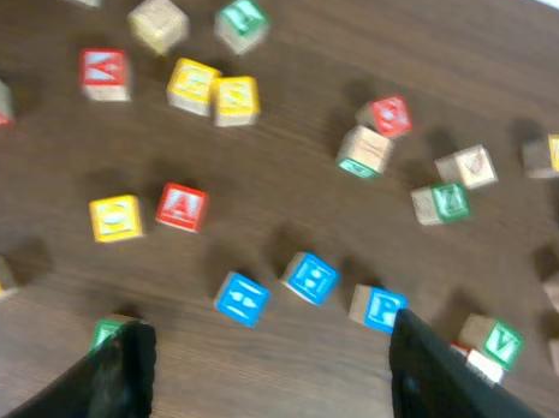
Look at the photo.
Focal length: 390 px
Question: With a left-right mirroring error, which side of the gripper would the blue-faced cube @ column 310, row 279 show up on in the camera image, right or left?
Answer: left

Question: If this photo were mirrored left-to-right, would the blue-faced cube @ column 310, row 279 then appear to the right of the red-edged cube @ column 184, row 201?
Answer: no

